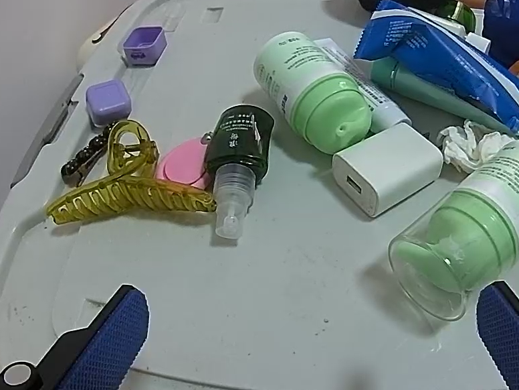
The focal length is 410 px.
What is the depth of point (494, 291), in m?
0.098
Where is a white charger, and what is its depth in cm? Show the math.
Location: (384, 169)
Endpoints: (343, 192), (429, 140)
Apparent span = sqrt((429 - 343)^2 + (192 - 140)^2) = 100 px
True span ≈ 5.9 cm
Depth = focal length * true span / apparent span = 410 * 5.9 / 100 = 24.2 cm
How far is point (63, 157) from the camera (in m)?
0.256
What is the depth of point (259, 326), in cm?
18.9
